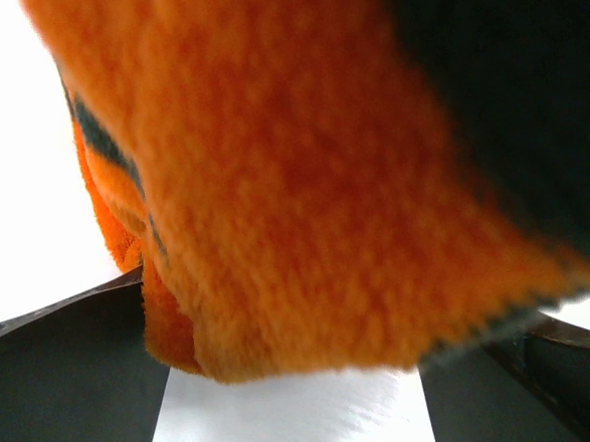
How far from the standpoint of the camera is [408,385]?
0.576 ft

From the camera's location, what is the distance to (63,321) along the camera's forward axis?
0.276 ft

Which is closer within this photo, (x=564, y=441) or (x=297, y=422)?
(x=564, y=441)

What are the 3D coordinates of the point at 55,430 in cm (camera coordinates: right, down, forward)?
(-4.3, 3.8, 7.2)

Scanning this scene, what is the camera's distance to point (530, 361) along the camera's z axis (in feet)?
0.23

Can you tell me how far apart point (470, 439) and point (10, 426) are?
94 mm

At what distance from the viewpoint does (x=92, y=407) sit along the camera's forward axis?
82 millimetres

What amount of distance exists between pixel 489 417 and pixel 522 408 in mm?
14

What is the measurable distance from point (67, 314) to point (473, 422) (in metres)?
0.10

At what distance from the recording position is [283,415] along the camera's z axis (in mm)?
163

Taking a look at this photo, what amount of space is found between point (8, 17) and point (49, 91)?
31mm

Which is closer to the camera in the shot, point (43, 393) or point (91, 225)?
point (43, 393)

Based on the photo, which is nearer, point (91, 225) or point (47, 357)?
point (47, 357)

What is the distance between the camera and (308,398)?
165 mm

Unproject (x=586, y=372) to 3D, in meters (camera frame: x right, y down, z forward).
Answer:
(0.042, 0.022, 0.056)

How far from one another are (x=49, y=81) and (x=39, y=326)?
0.354ft

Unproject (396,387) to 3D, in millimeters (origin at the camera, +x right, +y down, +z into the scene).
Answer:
(45, 74, 174)

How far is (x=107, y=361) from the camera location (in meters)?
0.09

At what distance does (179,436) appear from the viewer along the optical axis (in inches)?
6.07

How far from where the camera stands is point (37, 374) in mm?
65
